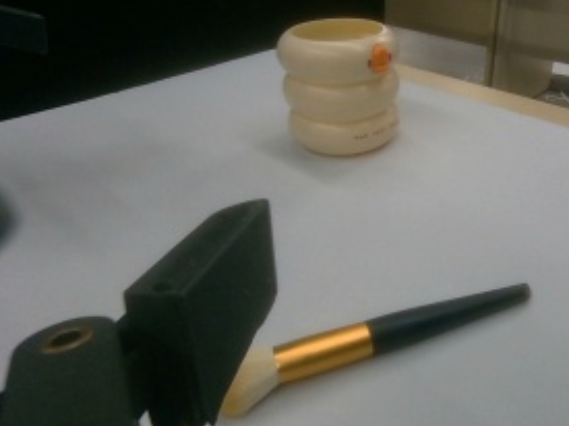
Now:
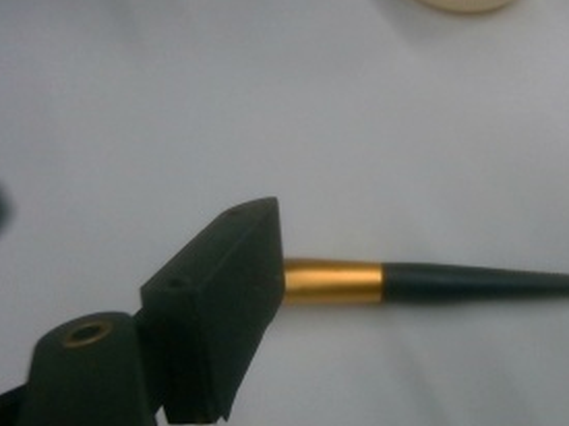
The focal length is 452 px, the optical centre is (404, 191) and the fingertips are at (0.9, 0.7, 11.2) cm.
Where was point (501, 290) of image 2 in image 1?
[467, 313]
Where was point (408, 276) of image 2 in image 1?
[390, 324]
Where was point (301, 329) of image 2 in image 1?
[313, 401]
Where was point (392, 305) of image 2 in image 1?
[382, 353]
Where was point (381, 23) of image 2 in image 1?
[298, 174]
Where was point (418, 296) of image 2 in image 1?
[403, 339]
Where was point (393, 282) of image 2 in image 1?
[378, 334]
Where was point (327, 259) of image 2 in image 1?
[319, 332]
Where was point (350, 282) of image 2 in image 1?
[345, 342]
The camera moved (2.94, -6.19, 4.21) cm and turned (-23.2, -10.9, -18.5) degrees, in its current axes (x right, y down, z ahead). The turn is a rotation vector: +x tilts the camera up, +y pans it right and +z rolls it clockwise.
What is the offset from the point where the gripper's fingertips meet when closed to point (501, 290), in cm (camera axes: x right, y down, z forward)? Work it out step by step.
Same point in image 1: (467, 313)
Lens distortion: small
Corrected for the turn = (467, 313) rotated by (23.2, 10.9, 18.5) degrees = (541, 158)
Shift in y = 158 - 290 = -132 px
Pixels from centre = 158 - 191 = -33 px
Depth = (focal length × move down - pixels from centre × move ahead) / shift = (452 × (-6.19) - (-33) × 4.21) / (-132) = (-2797.88 - (-138.93)) / (-132) = -2658.95 / (-132) = 20.1 cm
Right of the camera = (x - centre x) × depth / focal length = (501 - 404) × 20.1 / 452 = 4.3 cm
Down from the camera = (y - centre y) × depth / focal length = (290 - 191) × 20.1 / 452 = 4.4 cm
From the fingertips = (right, down, depth) - fingertips = (4.3, 4.4, 20.1) - (0.9, 0.7, 11.2) = (3.4, 3.7, 8.9) cm
Between the fingers? no
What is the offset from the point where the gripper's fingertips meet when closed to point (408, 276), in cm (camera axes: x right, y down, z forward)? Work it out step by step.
Same point in image 1: (390, 324)
Lens distortion: small
Corrected for the turn = (390, 324) rotated by (23.2, 10.9, 18.5) degrees = (464, 143)
Shift in y = 143 - 276 = -133 px
Pixels from centre = 143 - 191 = -48 px
Depth = (focal length × move down - pixels from centre × move ahead) / shift = (452 × (-6.19) - (-48) × 4.21) / (-133) = (-2797.88 - (-202.08)) / (-133) = -2595.8 / (-133) = 19.5 cm
Right of the camera = (x - centre x) × depth / focal length = (408 - 404) × 19.5 / 452 = 0.2 cm
Down from the camera = (y - centre y) × depth / focal length = (276 - 191) × 19.5 / 452 = 3.7 cm
From the fingertips = (right, down, depth) - fingertips = (0.2, 3.7, 19.5) - (0.9, 0.7, 11.2) = (-0.7, 3.0, 8.3) cm
Between the fingers? no
